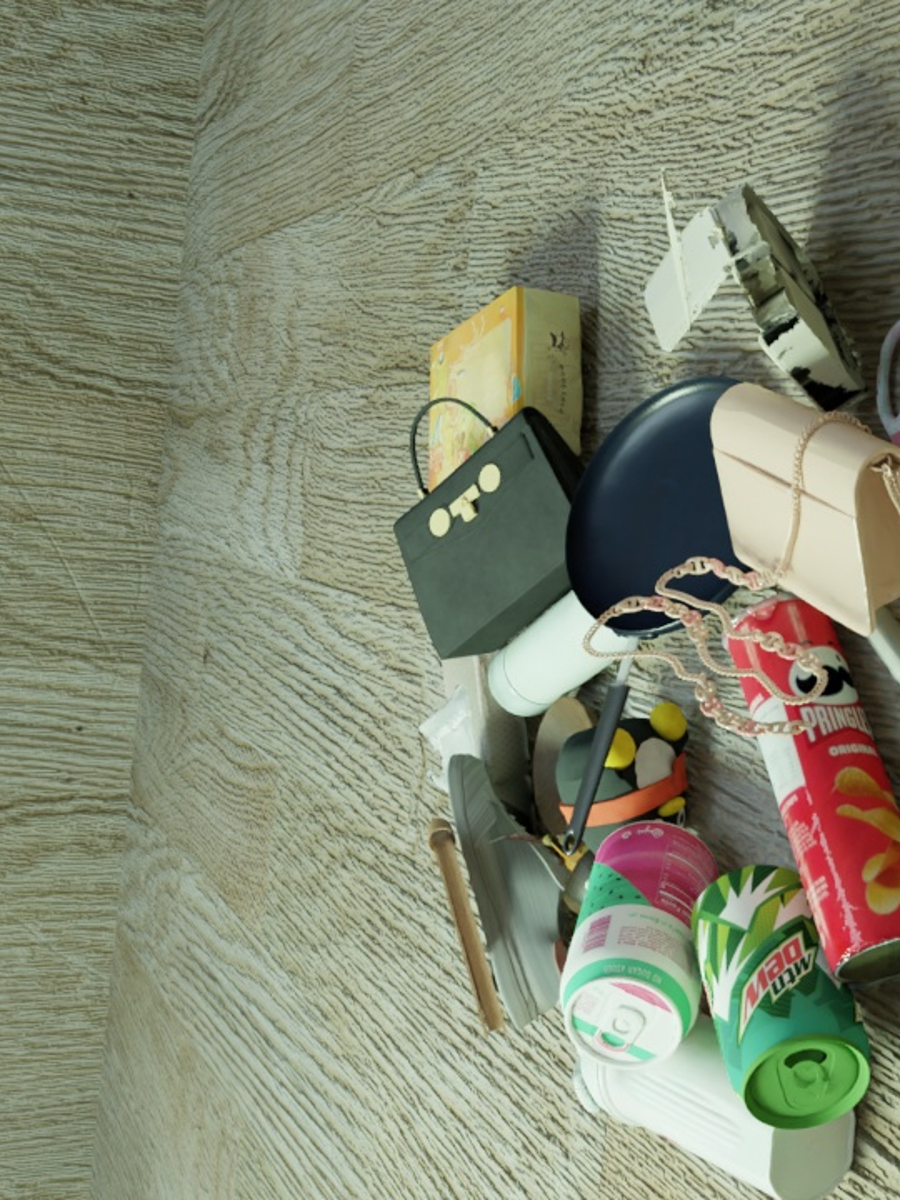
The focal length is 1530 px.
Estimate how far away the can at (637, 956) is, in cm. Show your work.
Edges: (652, 821), (622, 1064)
Physical size ≈ 16.3 cm
Apparent size = sqrt((652 - 622)^2 + (1064 - 821)^2) = 245 px
Distance = focal length * physical size / apparent size = 1530 * 16.3 / 245 = 101.8 cm
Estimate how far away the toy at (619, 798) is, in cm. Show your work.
Edges: (676, 704), (574, 898)
Physical size ≈ 16.0 cm
Apparent size = sqrt((676 - 574)^2 + (898 - 704)^2) = 219 px
Distance = focal length * physical size / apparent size = 1530 * 16.0 / 219 = 111.8 cm
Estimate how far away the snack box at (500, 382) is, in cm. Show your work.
Edges: (576, 296), (430, 486)
Physical size ≈ 21.5 cm
Apparent size = sqrt((576 - 430)^2 + (486 - 296)^2) = 240 px
Distance = focal length * physical size / apparent size = 1530 * 21.5 / 240 = 137.1 cm
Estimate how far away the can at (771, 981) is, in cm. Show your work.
Edges: (733, 869), (820, 1126)
Physical size ≈ 16.1 cm
Apparent size = sqrt((820 - 733)^2 + (1126 - 869)^2) = 271 px
Distance = focal length * physical size / apparent size = 1530 * 16.1 / 271 = 90.9 cm
